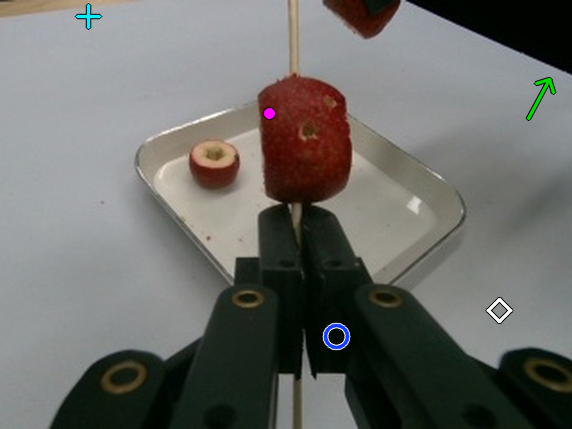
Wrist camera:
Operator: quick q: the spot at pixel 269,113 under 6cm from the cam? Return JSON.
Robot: {"estimate": false}
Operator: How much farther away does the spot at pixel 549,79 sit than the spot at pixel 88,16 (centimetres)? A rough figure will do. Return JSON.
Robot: {"estimate_cm": 7}
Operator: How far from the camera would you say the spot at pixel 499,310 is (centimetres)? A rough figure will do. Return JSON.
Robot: {"estimate_cm": 21}
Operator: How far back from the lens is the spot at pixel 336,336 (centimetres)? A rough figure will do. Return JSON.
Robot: {"estimate_cm": 7}
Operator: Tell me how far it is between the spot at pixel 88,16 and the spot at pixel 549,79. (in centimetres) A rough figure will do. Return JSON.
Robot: {"estimate_cm": 48}
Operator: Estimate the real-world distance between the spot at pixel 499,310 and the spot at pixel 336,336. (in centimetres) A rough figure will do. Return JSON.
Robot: {"estimate_cm": 17}
